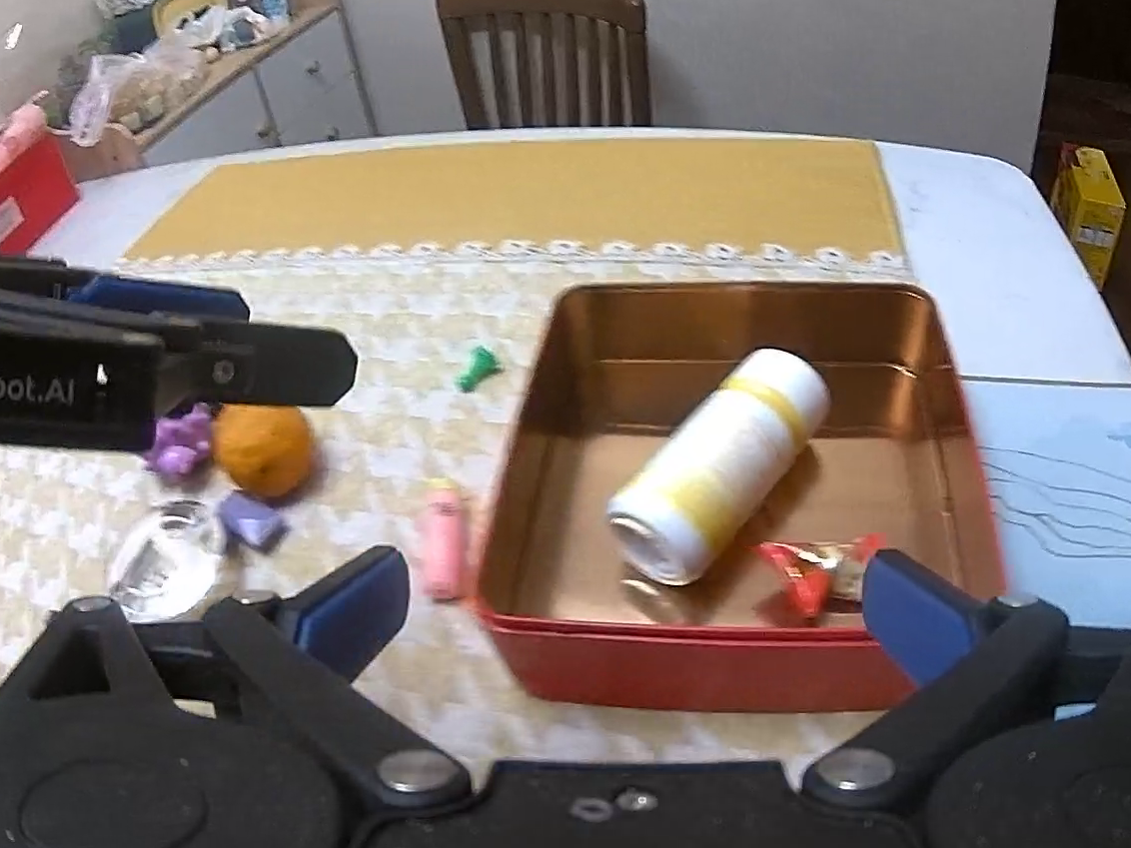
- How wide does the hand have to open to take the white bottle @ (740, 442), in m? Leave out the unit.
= 0.045
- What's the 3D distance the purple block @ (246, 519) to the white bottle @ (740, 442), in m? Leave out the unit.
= 0.245
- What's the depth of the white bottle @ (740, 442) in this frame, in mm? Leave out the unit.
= 295
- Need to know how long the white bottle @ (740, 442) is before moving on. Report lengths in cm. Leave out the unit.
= 11.4
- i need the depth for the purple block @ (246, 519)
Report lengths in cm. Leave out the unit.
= 33.2
